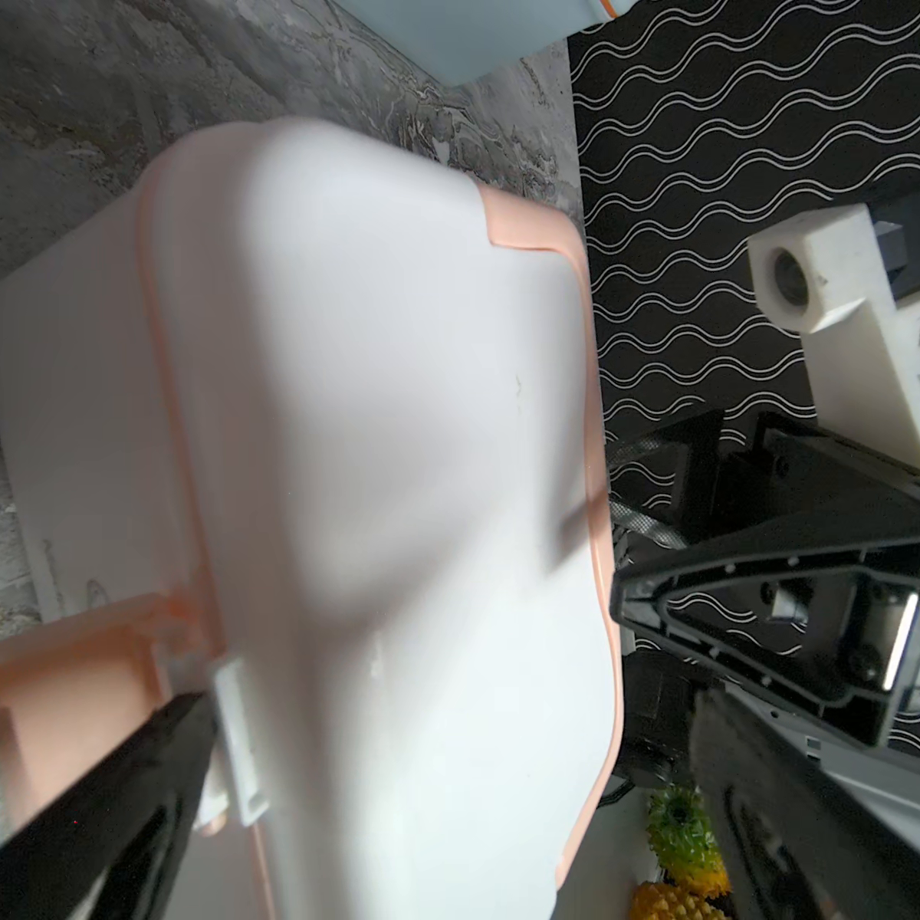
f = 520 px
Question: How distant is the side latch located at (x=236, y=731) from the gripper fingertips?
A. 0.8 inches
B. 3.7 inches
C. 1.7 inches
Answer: C.

